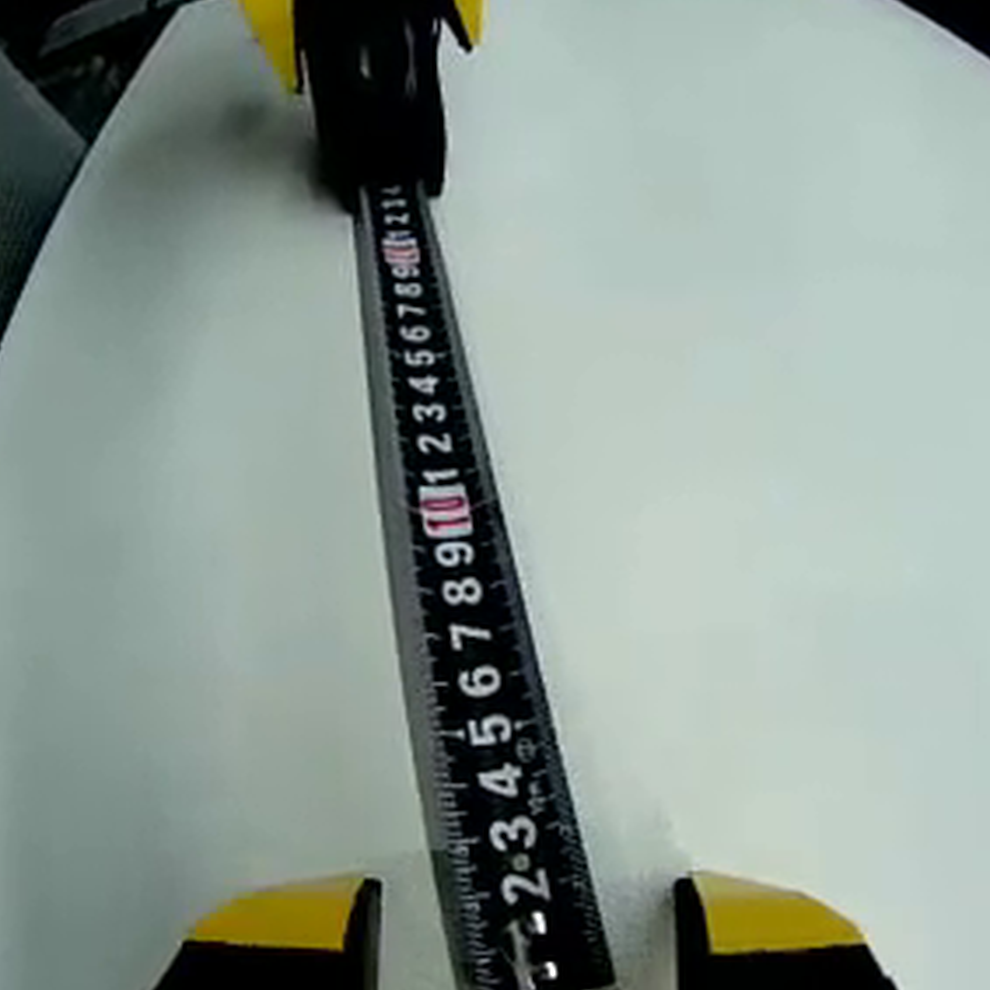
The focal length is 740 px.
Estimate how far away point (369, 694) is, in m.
0.151
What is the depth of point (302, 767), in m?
0.143
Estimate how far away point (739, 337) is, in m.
0.200
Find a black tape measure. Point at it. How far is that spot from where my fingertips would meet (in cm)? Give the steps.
Where the fingertips would meet: pixel (529, 872), depth: about 12.5 cm
Black tape measure: pixel (526, 932), depth: about 11.1 cm
Forward = object depth - fingertip depth = 11.1 - 12.5 = -1.4 cm
Right of the fingertips: about -0.1 cm
Down from the fingertips: about 0.5 cm
Distance = sqrt(forward^2 + right^2 + down^2) = sqrt((-1.4)^2 + (-0.1)^2 + 0.5^2) = 1.5 cm
